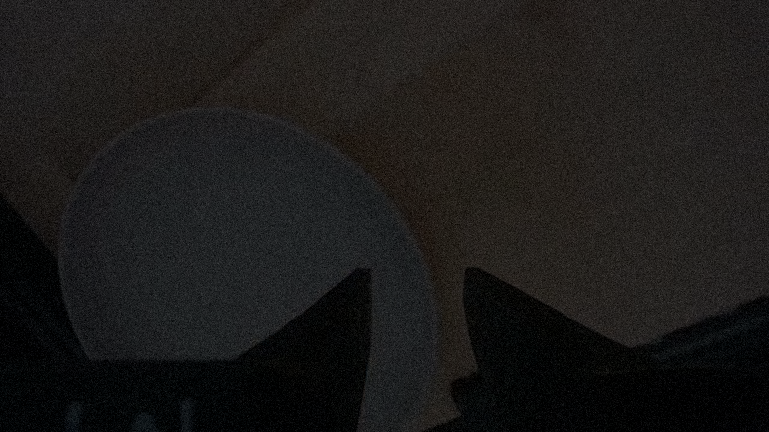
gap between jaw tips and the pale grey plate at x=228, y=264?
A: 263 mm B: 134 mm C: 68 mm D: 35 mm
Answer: B: 134 mm
